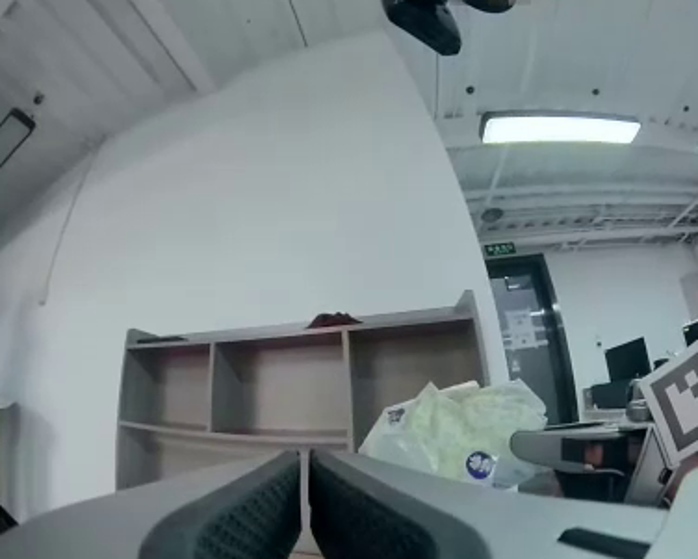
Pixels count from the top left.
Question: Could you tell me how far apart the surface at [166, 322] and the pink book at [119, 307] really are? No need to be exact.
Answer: I don't see a pink book.

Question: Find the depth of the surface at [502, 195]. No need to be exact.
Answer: Roughly 2.9 m.

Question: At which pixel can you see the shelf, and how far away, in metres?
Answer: [270, 392], 0.7 m

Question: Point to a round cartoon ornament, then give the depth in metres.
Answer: I can't see the round cartoon ornament here.

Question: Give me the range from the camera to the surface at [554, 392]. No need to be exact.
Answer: Estimated at 3.0 m.

